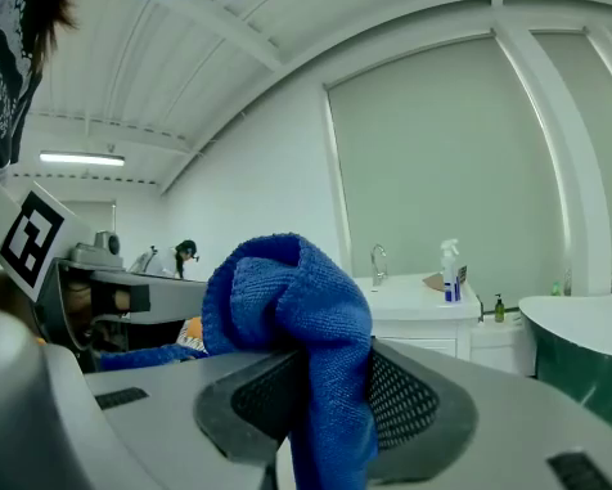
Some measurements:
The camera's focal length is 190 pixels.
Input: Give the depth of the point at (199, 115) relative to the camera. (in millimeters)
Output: 2192 mm
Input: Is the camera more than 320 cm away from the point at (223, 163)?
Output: Nope
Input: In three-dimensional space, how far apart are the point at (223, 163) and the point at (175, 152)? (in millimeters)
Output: 983 mm
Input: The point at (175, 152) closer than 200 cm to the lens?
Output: Nope
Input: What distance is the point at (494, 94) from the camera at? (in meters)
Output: 0.79 m
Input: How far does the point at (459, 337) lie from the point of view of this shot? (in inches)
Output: 22 in
